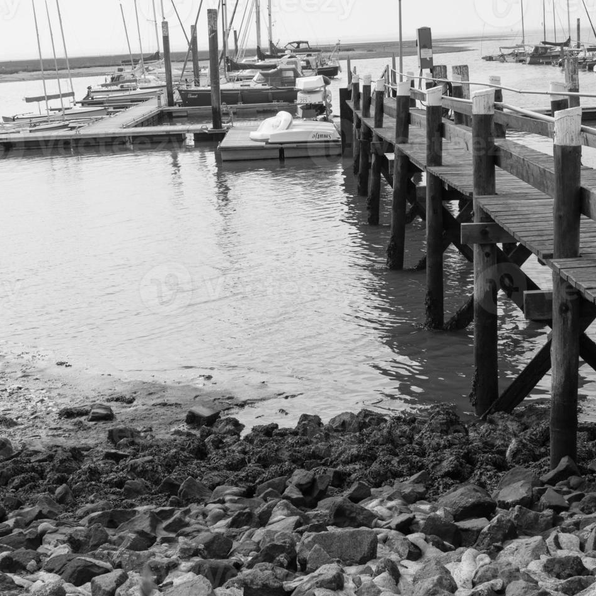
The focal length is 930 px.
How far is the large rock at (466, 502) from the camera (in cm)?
547.7
